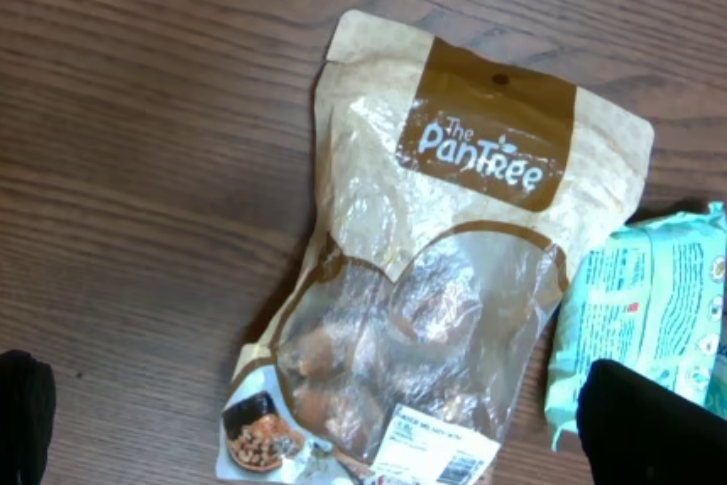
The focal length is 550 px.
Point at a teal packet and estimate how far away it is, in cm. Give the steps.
Pixel: (643, 299)
Endpoints: (560, 318), (718, 333)
Size in the image = sqrt((718 - 560)^2 + (333 - 318)^2) = 159 px
True size ≈ 7.6 cm
Distance from the camera = focal length * true size / size in the image = 550 * 7.6 / 159 = 26.3 cm
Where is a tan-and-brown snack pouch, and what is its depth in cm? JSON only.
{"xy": [482, 163], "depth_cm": 23.2}
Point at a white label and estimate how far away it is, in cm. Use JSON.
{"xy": [433, 453], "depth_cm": 24.9}
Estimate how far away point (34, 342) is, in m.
0.271
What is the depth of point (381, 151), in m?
0.236
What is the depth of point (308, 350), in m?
0.247
